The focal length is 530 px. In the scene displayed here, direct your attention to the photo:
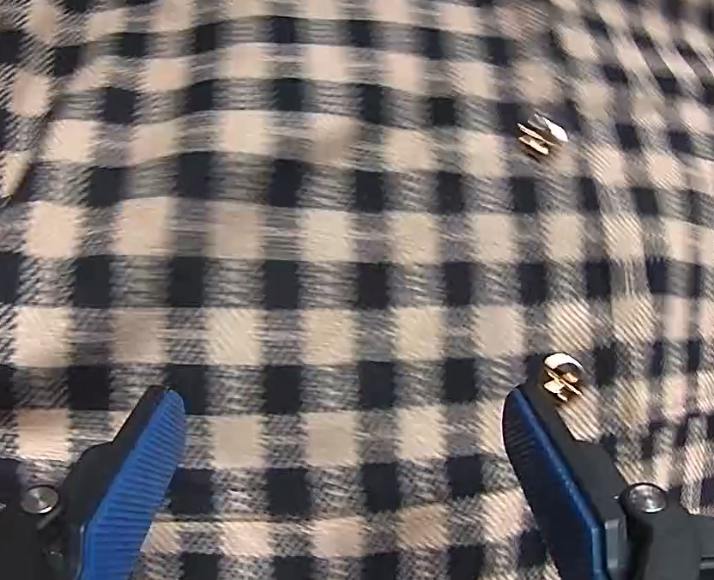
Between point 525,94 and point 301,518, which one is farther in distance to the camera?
point 525,94

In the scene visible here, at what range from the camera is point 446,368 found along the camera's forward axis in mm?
157

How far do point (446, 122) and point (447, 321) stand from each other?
0.070 meters

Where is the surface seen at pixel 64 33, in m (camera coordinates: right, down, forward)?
(-0.104, -0.089, 0.152)

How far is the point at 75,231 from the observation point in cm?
13.7

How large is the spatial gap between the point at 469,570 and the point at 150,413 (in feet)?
0.353

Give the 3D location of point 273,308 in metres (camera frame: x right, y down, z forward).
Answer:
(-0.024, 0.005, 0.150)

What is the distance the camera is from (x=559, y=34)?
0.208 metres

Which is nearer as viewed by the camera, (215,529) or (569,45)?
(215,529)

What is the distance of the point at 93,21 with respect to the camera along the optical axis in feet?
0.510

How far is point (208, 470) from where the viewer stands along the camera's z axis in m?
0.136

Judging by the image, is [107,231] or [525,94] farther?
[525,94]

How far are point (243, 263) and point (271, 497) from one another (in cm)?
6.7

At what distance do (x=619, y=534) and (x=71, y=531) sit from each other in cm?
8.4

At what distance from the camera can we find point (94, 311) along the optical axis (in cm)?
13.5

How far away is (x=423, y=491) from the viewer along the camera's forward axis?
5.81 inches

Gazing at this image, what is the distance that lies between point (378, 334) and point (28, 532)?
0.362 feet

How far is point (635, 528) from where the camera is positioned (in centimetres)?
6.9

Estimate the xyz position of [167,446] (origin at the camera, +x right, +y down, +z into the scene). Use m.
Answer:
(-0.039, 0.033, 0.103)

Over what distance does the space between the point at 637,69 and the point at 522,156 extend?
0.104 m

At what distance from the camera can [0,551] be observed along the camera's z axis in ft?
0.189
